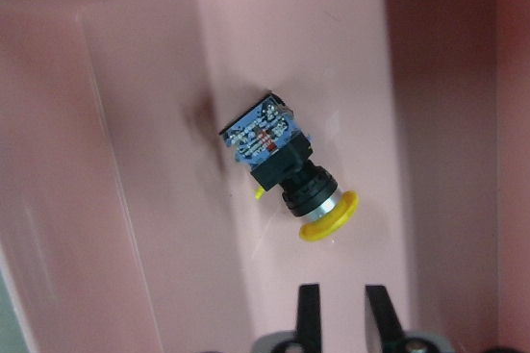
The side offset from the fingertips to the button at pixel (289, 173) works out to 0.9 inches left.
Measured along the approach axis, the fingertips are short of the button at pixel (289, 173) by 2.6 inches.
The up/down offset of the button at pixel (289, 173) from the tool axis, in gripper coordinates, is 1.6 inches up.
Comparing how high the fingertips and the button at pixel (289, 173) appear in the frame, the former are lower.
